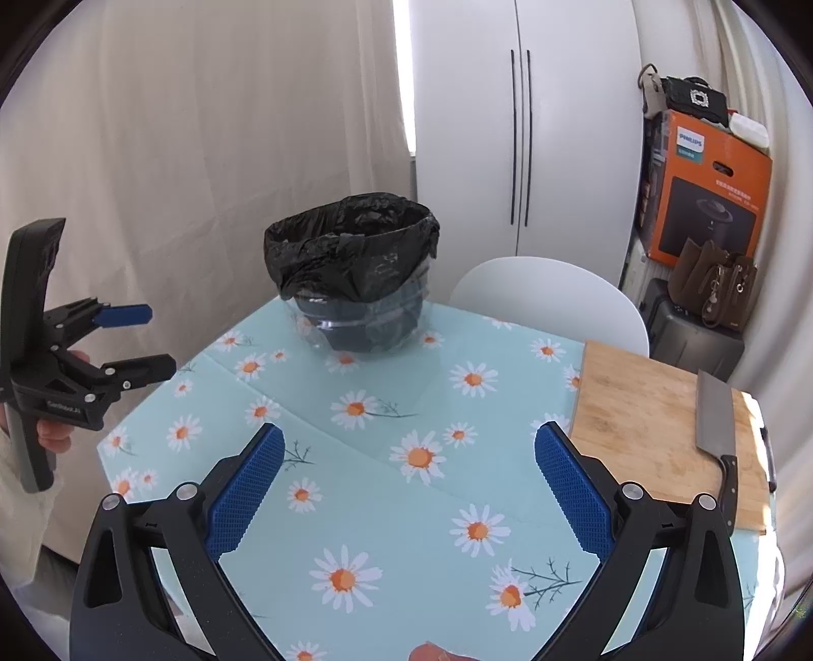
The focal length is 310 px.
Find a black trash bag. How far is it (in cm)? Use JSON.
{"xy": [351, 260], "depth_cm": 32.4}
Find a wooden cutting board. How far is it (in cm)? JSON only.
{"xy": [633, 421], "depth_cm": 29.7}
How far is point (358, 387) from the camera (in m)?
0.41
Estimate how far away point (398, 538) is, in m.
0.25
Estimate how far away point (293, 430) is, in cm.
35.4
